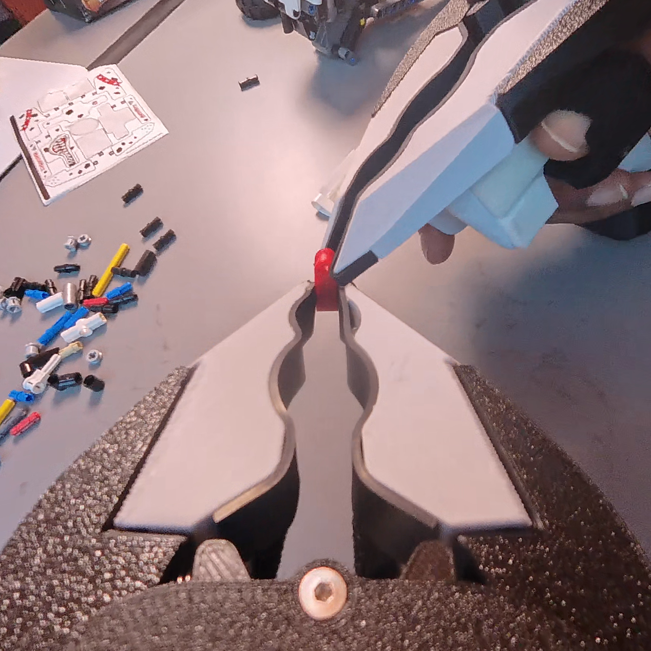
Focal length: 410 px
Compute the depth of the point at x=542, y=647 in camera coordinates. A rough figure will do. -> 5 cm
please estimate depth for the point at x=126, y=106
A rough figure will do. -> 35 cm
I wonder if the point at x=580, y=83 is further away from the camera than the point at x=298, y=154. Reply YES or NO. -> NO
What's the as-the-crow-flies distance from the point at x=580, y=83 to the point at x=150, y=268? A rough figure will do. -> 24 cm
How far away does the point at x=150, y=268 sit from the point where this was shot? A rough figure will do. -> 27 cm
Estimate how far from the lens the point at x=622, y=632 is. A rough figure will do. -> 5 cm
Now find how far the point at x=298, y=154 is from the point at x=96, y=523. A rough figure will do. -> 27 cm
